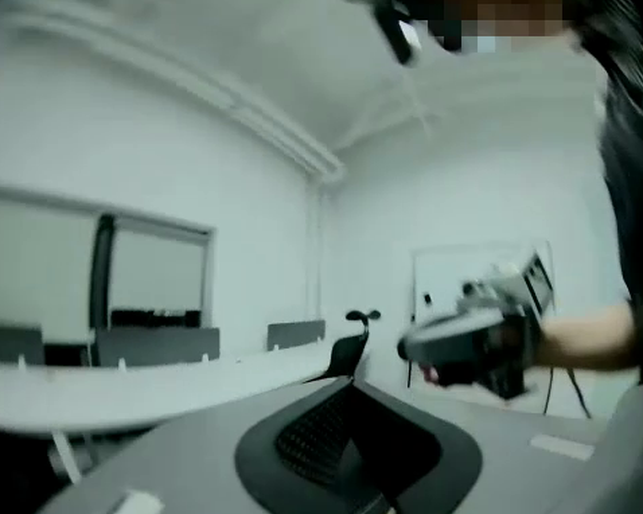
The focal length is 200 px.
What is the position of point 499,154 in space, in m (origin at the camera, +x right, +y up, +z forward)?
(1.878, 1.191, 1.608)

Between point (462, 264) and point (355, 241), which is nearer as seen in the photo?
point (462, 264)

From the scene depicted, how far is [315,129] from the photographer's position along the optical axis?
2.639 metres

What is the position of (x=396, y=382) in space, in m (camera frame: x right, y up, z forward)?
(0.762, -1.318, 1.779)

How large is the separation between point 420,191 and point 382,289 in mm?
1189

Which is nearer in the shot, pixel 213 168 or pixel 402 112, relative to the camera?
pixel 213 168

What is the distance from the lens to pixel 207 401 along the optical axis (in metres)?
0.749

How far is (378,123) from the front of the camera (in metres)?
2.233

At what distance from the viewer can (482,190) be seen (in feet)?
5.514

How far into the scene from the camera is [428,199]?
2.002 meters

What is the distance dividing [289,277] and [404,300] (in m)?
1.240

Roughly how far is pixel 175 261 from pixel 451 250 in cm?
231.7

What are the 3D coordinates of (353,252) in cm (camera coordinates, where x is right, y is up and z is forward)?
(37.6, 6.0, 240.3)

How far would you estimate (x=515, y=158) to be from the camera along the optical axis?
149.4 centimetres

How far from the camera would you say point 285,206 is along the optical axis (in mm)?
2267

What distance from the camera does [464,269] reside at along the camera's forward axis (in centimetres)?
149.6

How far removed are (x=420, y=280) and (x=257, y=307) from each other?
1515 mm

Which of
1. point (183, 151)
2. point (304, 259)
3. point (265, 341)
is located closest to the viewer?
point (183, 151)

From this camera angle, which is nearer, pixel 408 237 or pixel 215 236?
pixel 215 236

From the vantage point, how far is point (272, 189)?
7.023 ft

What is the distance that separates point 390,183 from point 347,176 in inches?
25.19

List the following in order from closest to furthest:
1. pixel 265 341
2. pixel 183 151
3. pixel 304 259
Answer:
pixel 183 151, pixel 265 341, pixel 304 259

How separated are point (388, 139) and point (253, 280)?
241.6 centimetres
